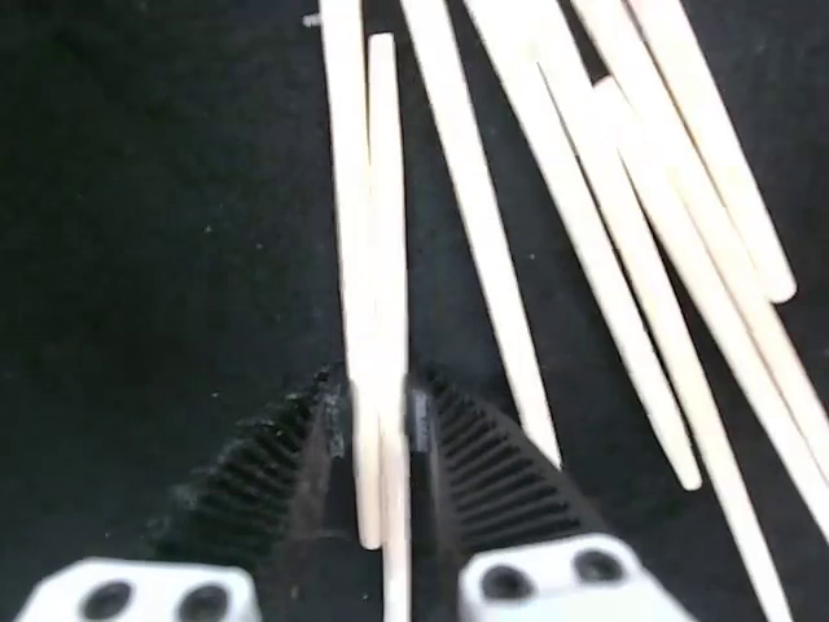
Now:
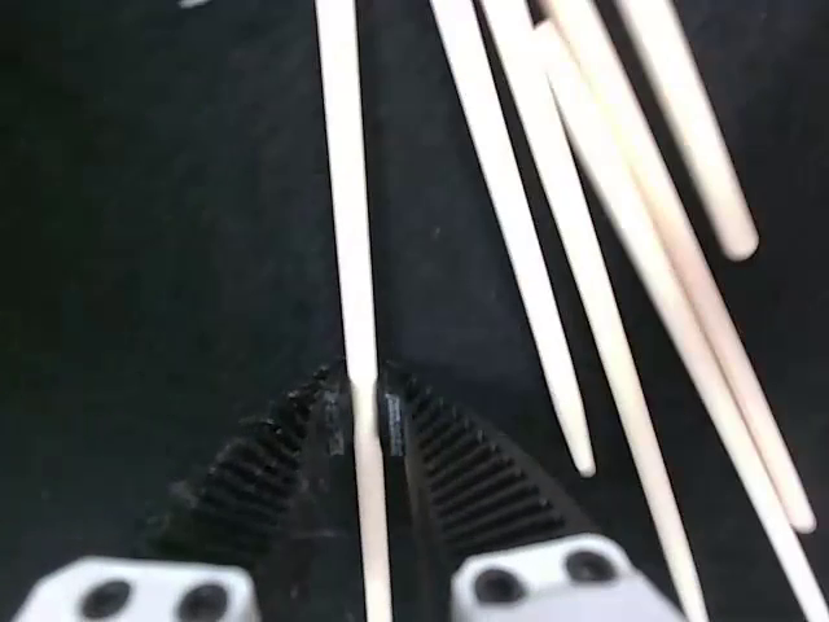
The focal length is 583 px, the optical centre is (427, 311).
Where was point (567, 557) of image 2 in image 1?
on the gripper
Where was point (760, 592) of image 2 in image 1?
out of view
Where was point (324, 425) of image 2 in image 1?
on the gripper
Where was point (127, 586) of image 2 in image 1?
on the gripper
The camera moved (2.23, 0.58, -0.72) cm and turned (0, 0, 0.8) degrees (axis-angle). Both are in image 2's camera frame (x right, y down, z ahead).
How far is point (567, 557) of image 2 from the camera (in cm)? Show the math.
Same point in image 1: it moves with the camera, so can't triangulate
Estimated depth ~ 7.9 cm
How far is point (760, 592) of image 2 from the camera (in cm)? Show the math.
Same point in image 1: out of view, so can't triangulate
Estimated depth ~ 15.9 cm
